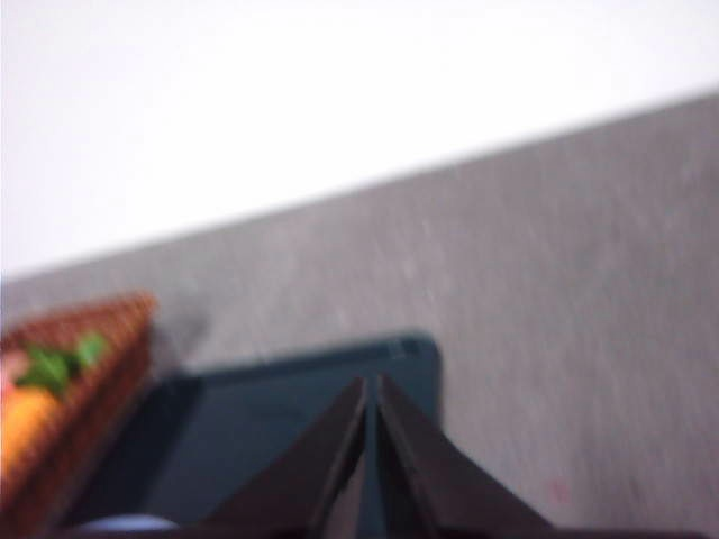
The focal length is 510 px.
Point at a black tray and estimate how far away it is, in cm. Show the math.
Position in the image: (203, 431)
Edge pixels: (84, 490), (434, 344)
Size in pixels = sqrt((434 - 84)^2 + (490 - 344)^2) = 379 px
Real size: about 26.5 cm
Distance = focal length * real size / size in pixels = 510 * 26.5 / 379 = 35.7 cm
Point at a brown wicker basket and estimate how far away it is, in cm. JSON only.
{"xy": [36, 489], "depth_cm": 34.4}
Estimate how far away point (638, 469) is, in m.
0.251
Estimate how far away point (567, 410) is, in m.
0.294
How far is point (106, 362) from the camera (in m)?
0.399
